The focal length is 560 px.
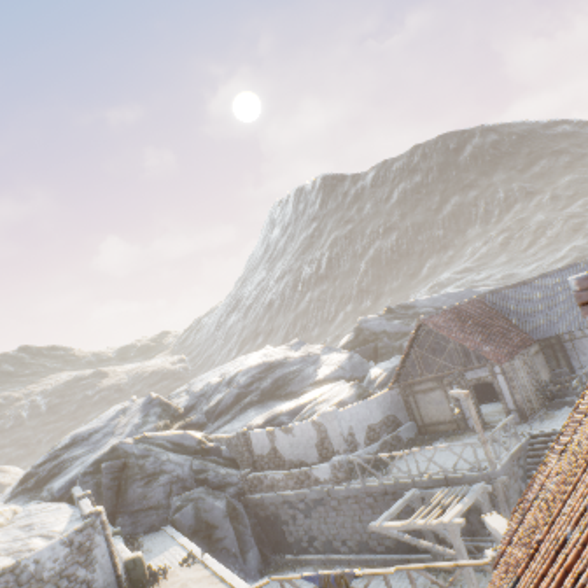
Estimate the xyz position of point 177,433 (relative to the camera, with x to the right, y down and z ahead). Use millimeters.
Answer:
(-6948, 8252, 32802)

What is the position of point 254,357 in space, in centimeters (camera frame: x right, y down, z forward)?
(-341, 539, 4653)

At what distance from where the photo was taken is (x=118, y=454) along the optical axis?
3107 cm

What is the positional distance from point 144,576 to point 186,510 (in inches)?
293

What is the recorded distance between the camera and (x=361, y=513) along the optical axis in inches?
985

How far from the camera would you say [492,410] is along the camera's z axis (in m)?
31.1

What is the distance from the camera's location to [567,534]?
14.0 ft

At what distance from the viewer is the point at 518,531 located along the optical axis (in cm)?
741

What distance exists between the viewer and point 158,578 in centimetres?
2062

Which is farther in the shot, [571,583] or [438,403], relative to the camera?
[438,403]

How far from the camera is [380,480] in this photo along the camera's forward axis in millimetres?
24313

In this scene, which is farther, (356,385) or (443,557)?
(356,385)

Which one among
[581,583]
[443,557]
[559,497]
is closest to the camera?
[581,583]

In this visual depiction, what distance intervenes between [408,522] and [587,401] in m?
13.6

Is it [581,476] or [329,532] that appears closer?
[581,476]

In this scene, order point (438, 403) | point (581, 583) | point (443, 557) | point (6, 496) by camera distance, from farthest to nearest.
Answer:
point (6, 496) > point (438, 403) > point (443, 557) > point (581, 583)

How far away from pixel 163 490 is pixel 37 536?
21.7ft

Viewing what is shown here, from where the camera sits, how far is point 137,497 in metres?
29.6

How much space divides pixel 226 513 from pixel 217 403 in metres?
13.1

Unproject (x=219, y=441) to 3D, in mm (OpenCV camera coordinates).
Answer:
(-4607, 9015, 33889)

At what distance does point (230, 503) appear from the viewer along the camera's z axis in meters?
29.1

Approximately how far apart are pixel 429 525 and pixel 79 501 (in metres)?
15.9

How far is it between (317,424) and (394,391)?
510 centimetres
